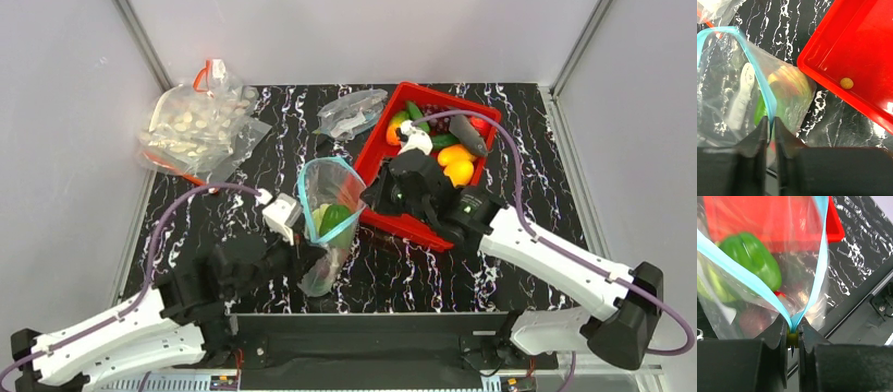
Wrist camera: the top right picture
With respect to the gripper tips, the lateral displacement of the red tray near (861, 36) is 178 mm right.
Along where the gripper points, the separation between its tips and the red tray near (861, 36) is 216 mm.
